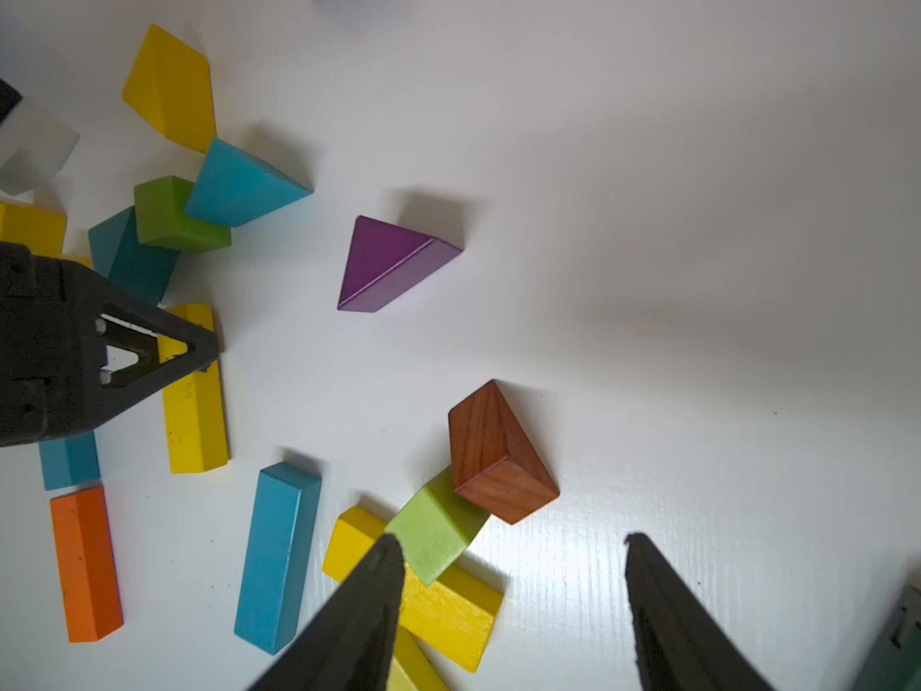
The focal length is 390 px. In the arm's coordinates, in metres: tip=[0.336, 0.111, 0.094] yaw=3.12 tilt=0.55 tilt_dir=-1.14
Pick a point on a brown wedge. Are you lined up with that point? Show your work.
Brown wedge: pixel (499, 455)
Going straight down, the gripper lands at: (556, 464)
Gap right in the image ~ -0.018 m
Gap up in the image ~ 0.009 m
Image right, in the arm's axes = (cos(yaw), sin(yaw)) = (cos(3.12), sin(3.12)) = (-1.000, 0.022)
Image up, in the arm's axes = (-sin(yaw), cos(yaw)) = (-0.022, -1.000)
Move = gap right * image right + gap up * image up = -0.018 * (-1.000, 0.022) + 0.009 * (-0.022, -1.000) = (0.018, -0.009) m
New position = tip + move = (0.336, 0.111) + (0.018, -0.009) = (0.354, 0.102) m
Length of the move = sqrt(0.018**2 + (-0.009)**2) = 0.02012 m
Lined up (within 0.02 m)? 0.02012 >= 0.02, so no
